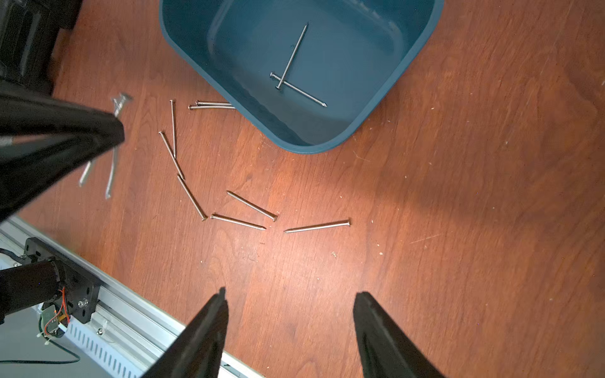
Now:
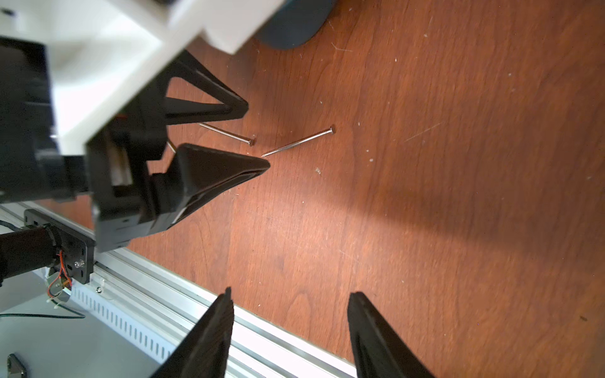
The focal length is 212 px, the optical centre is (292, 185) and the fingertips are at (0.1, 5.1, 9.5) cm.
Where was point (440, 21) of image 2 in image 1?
[442, 155]
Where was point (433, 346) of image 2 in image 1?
out of view
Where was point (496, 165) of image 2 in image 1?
[481, 277]
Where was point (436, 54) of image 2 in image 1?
[438, 180]
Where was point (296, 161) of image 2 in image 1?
[315, 242]
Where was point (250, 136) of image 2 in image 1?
[274, 212]
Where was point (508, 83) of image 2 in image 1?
[492, 214]
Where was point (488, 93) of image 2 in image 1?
[477, 219]
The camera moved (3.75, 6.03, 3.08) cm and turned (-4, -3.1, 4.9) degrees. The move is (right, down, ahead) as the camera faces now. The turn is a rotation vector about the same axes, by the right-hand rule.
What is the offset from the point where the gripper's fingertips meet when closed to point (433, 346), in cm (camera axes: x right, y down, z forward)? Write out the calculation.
Match in image 1: out of view, so can't triangulate
Depth ≈ 17.5 cm
Right of the camera ≈ 11.6 cm
Down from the camera ≈ 12.4 cm
From the fingertips = (right, down, depth) - fingertips = (11.6, 12.4, 17.5) - (0.1, 5.1, 9.5) = (11.5, 7.3, 8.0) cm
Would the fingertips close on that exact spot? no
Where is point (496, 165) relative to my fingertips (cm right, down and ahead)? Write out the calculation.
Match in image 1: (481, 277)
Lens distortion: small, but non-square pixels can throw off triangulation
Depth ≈ 15.1 cm
Right of the camera = (x - centre x) * depth / focal length = (496 - 292) * 15.1 / 212 = 14.5 cm
Down from the camera = (y - centre y) * depth / focal length = (165 - 185) * 15.1 / 212 = -1.4 cm
From the fingertips = (right, down, depth) - fingertips = (14.5, -1.4, 15.1) - (0.1, 5.1, 9.5) = (14.4, -6.5, 5.6) cm
Would the fingertips close on that exact spot? no
